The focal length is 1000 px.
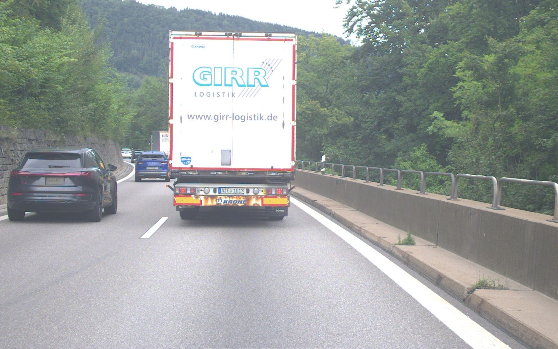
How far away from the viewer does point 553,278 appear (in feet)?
32.1

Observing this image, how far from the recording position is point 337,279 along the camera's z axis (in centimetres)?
1235

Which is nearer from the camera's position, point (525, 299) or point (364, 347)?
point (364, 347)

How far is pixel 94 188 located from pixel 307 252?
6.09 meters

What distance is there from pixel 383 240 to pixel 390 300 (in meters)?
6.39

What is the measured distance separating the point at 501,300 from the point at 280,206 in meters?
10.3

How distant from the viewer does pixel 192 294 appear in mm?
10780

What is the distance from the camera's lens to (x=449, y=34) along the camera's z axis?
187 feet

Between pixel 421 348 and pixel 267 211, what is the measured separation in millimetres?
13386

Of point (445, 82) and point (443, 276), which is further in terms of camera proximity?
point (445, 82)

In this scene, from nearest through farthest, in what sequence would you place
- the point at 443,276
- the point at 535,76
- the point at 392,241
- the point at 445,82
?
the point at 443,276 < the point at 392,241 < the point at 535,76 < the point at 445,82

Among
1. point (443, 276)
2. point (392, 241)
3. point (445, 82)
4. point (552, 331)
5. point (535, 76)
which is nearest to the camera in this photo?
point (552, 331)

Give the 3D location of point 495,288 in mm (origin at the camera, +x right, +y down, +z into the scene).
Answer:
(2212, 1185, 10090)

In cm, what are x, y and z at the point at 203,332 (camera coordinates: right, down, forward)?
(-63, 137, 849)

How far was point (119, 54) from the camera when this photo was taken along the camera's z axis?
49.9 metres

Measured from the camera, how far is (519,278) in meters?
11.0

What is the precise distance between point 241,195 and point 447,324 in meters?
10.9

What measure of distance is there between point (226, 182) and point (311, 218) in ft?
7.36

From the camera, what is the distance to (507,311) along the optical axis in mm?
8982

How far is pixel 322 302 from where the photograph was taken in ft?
34.2

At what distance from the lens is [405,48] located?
57.5 metres

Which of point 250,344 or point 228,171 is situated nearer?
point 250,344

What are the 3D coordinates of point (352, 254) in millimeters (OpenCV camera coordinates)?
(1162, 1279, 15289)
